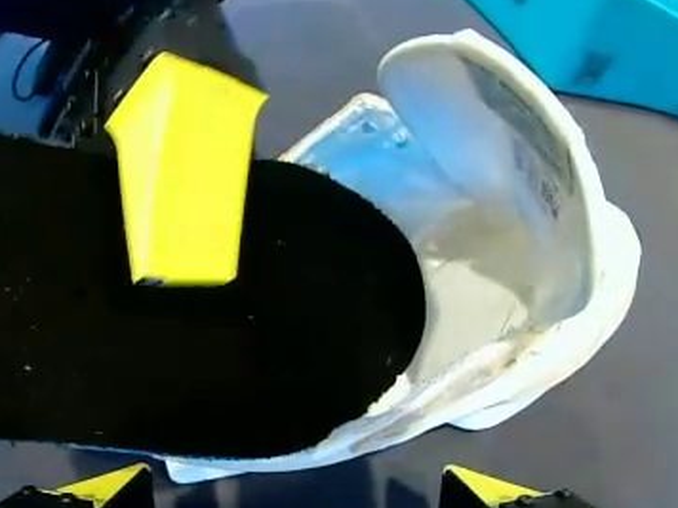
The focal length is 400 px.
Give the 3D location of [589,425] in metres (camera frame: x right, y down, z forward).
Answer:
(0.154, 0.093, 0.191)

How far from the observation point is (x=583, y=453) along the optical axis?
18.3 centimetres

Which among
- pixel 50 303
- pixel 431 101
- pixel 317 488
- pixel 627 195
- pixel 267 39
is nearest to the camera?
pixel 50 303

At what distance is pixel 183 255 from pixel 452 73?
0.250ft

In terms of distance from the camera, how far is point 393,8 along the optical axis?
37.0 centimetres

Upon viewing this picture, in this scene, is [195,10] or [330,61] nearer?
[195,10]

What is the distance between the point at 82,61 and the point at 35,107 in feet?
0.96

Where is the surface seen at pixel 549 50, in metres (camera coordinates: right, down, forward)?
(0.201, -0.202, 0.309)

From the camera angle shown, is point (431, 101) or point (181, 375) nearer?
point (181, 375)

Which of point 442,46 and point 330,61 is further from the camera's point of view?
point 330,61

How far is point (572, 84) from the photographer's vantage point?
0.32m

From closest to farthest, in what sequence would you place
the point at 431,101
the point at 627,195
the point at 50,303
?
the point at 50,303, the point at 431,101, the point at 627,195

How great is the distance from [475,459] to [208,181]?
0.614ft

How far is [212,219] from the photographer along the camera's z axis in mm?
69

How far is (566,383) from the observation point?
20.2cm

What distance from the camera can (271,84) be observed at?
29.2 cm

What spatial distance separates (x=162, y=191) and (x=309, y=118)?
23.0 cm

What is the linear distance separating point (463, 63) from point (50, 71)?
13.1cm

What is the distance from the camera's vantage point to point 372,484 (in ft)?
0.56

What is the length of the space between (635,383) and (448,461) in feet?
0.49

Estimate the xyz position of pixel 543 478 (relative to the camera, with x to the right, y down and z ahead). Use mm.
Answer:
(118, 117, 176)

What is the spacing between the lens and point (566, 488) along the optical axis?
173 millimetres

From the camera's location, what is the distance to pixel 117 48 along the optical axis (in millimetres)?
81
